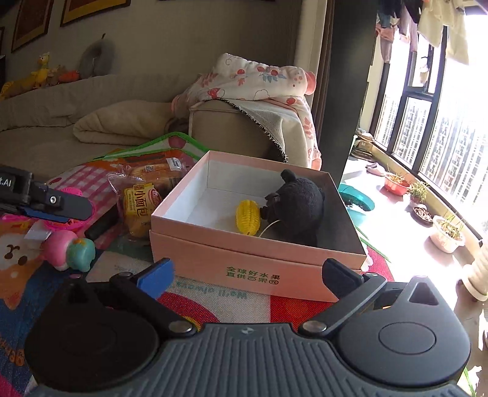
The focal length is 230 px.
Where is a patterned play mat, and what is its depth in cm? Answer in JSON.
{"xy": [213, 305], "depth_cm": 19.6}
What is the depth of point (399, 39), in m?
1.526
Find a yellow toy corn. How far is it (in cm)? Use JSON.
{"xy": [249, 217], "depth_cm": 27.8}
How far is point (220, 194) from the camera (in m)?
0.363
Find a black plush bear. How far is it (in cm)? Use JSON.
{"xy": [297, 205], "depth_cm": 25.9}
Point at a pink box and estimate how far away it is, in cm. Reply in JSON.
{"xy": [244, 253], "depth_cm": 18.9}
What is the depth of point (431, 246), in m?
1.259
